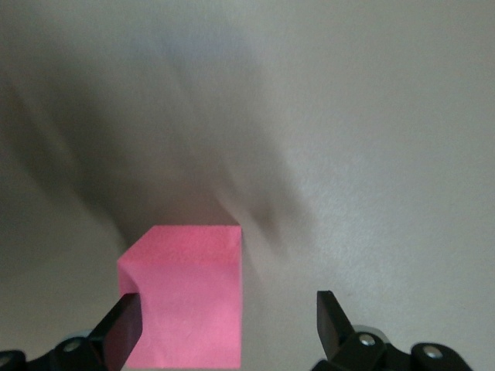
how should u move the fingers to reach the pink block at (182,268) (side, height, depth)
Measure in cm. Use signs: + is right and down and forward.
[-2.1, -2.2, -1.7]
